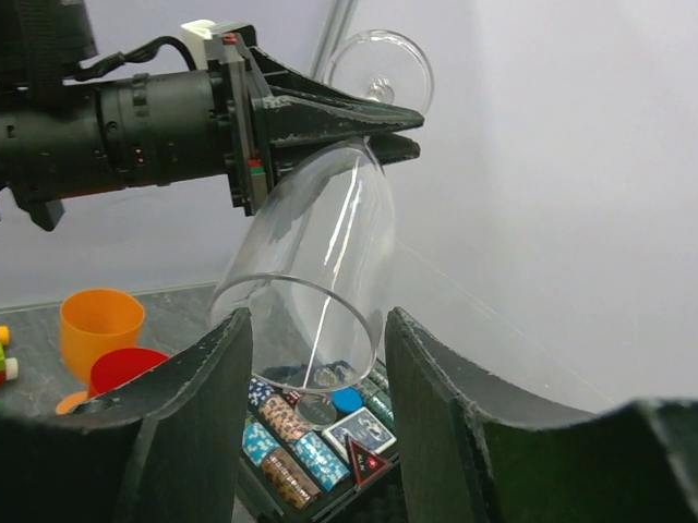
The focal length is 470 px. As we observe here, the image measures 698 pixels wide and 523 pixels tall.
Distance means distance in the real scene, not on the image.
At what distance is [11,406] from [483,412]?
0.648m

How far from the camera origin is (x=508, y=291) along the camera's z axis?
2.234 ft

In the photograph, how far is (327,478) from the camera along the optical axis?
54.8cm

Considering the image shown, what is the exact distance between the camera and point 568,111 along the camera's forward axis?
61.3cm

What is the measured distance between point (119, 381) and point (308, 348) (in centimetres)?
37.0

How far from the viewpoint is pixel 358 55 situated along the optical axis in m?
0.280

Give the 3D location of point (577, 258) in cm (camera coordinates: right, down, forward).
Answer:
(29.2, -0.3, 61.8)

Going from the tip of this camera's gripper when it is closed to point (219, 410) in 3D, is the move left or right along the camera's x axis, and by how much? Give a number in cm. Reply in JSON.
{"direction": "left", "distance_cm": 1.7}

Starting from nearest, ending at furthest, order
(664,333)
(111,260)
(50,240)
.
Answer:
1. (664,333)
2. (50,240)
3. (111,260)

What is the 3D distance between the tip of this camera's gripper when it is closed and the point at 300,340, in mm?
20

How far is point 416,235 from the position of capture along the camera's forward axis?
780mm

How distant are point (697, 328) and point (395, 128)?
1.618 feet

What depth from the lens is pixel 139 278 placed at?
880 mm

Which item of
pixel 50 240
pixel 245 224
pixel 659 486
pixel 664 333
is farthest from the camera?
pixel 245 224

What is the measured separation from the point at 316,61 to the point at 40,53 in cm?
73.2

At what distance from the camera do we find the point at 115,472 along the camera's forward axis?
2.02 inches

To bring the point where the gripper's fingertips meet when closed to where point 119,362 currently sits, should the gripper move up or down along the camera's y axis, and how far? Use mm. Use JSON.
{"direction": "down", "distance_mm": 83}

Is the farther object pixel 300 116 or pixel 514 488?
pixel 300 116

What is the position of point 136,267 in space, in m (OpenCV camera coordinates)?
(-0.398, 0.011, 0.861)

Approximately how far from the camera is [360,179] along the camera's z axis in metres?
0.197

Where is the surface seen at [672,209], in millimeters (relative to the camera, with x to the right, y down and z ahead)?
(364, -58, 548)

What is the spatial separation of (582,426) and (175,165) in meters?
0.231

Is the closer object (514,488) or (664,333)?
(514,488)

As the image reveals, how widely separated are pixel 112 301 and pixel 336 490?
34.0 cm

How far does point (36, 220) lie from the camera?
0.240m

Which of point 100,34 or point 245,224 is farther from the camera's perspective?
point 245,224

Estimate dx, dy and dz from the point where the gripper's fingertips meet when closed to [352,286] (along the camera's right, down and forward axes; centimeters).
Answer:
(1.1, -0.9, 0.4)
